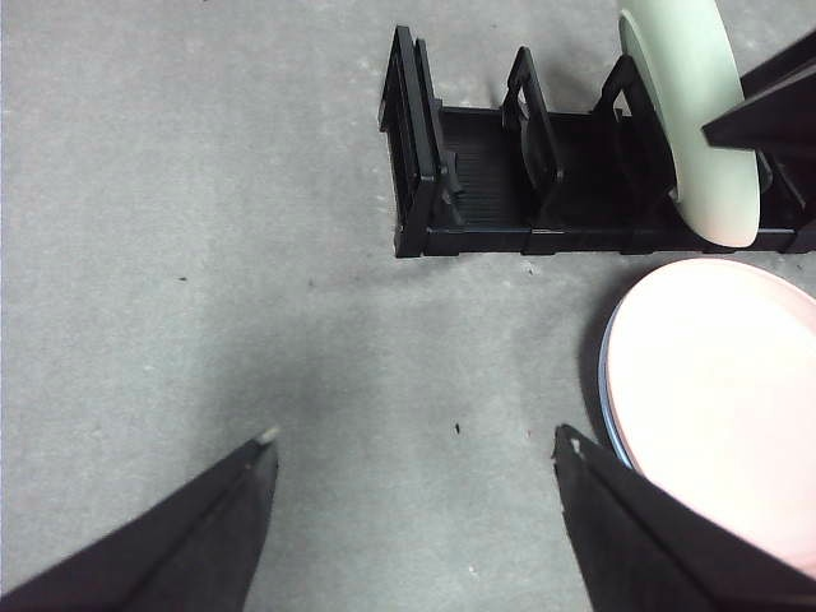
Operator: Compute the x-y correction (tool frame, no approach) needed to point the gripper at the rack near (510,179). Answer in centimeters. Return JSON. Positive means right and down.
Robot: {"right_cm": 6.5, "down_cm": -1.2}
Operator: I want to know the distance between the gripper fingertips and the green plate near (695,115). Answer in centimeters. Return JSON.
Robot: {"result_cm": 25.0}
Operator: Left or right of the claw is the pink plate near (714,384)? Return JSON.
Robot: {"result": "right"}
